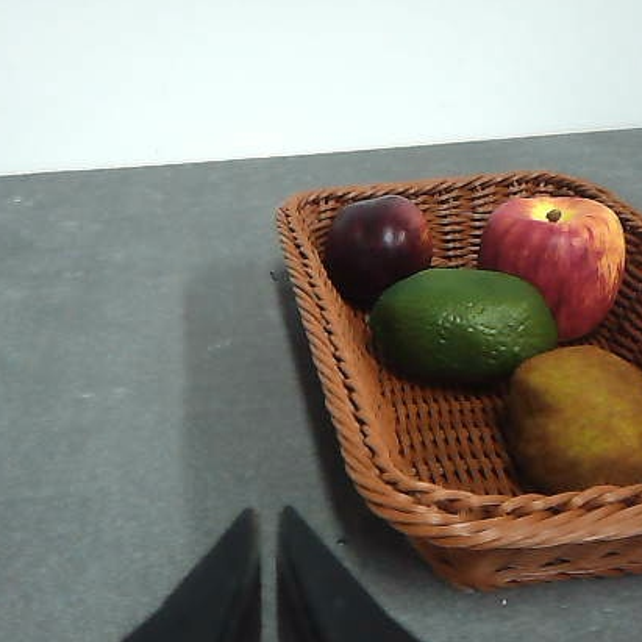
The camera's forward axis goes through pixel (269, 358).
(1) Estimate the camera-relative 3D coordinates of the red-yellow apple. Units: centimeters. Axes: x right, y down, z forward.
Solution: (13.6, -5.0, 33.6)
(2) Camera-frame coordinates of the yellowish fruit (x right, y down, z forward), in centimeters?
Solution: (11.3, 2.2, 25.4)
